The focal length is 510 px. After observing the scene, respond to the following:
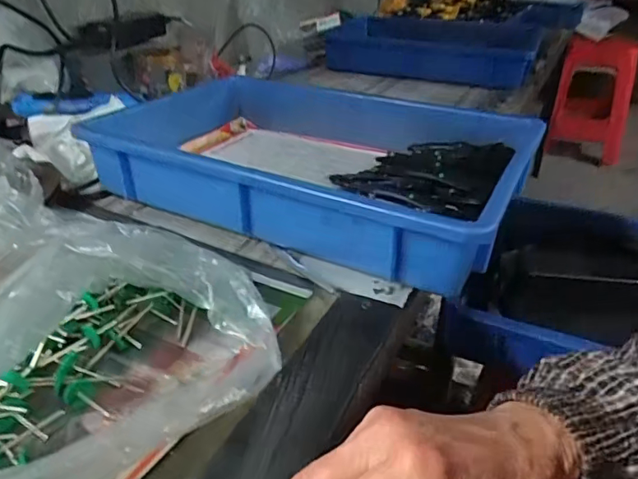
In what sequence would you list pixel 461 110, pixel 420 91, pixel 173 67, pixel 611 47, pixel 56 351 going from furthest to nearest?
pixel 611 47
pixel 420 91
pixel 173 67
pixel 461 110
pixel 56 351

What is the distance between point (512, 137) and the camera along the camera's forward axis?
56.6 cm

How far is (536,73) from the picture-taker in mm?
1143

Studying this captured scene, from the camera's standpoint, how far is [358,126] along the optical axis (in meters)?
0.700

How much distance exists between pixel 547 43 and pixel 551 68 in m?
0.116

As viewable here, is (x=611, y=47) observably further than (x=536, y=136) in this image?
Yes

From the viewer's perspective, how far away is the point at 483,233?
0.361 meters

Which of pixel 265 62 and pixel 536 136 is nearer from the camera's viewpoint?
pixel 536 136

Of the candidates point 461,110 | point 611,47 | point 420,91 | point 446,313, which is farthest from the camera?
point 611,47

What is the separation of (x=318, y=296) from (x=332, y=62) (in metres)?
1.107

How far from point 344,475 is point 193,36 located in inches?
38.17

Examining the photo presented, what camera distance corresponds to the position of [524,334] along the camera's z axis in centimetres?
48.8

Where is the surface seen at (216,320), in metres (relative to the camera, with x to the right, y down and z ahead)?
(-0.072, 0.057, 0.359)

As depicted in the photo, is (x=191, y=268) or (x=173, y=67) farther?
(x=173, y=67)

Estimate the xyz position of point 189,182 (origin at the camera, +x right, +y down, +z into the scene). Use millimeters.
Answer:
(-126, -56, 497)

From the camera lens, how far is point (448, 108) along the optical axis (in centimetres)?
62.4

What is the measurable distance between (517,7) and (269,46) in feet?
3.154

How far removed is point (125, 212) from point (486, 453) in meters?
0.464

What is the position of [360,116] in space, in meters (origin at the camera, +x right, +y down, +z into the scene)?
(0.056, -0.166, 0.690)

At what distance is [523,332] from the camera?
0.487 m

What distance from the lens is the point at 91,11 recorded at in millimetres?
887

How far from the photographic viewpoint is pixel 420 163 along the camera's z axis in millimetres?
557

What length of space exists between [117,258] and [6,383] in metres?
0.096
